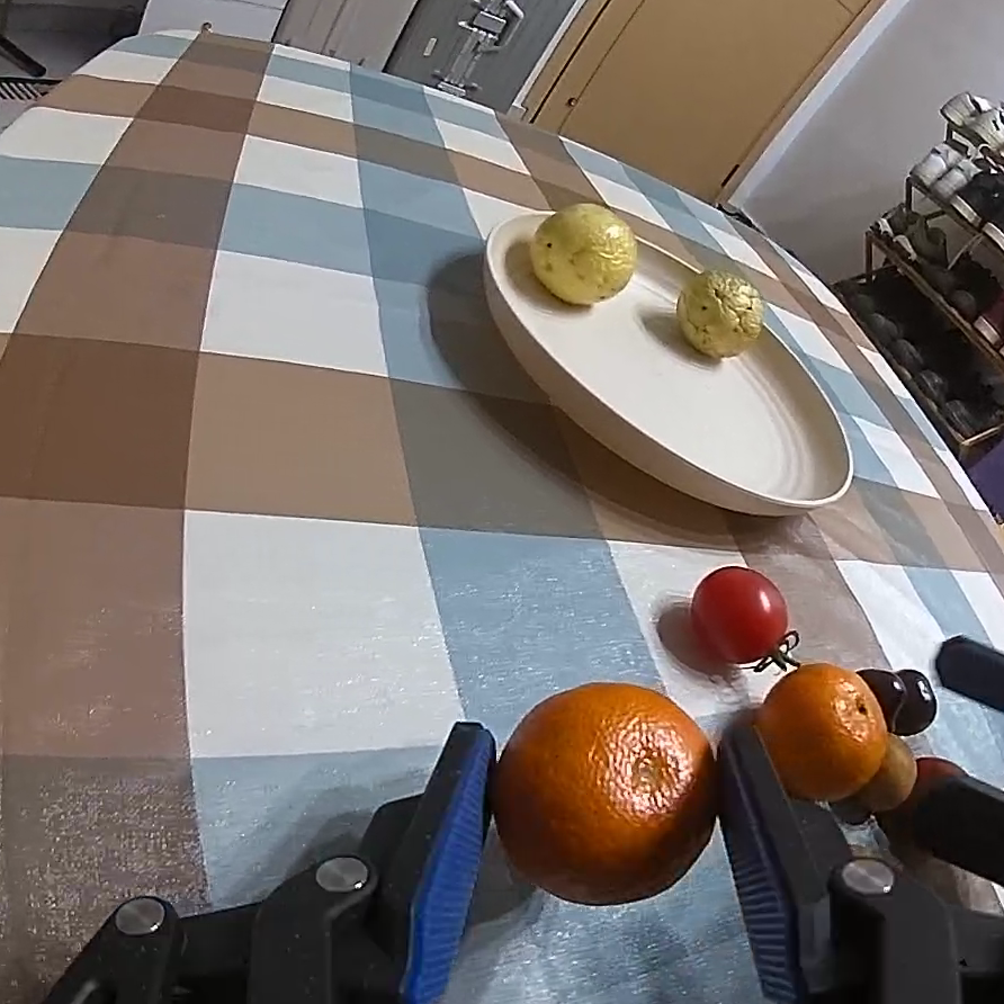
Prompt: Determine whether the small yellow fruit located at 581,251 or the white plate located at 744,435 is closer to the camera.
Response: The small yellow fruit sits closer.

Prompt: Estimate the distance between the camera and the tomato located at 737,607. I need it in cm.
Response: I'd estimate 23 centimetres.

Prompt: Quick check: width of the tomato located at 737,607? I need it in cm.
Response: 3 centimetres or so.

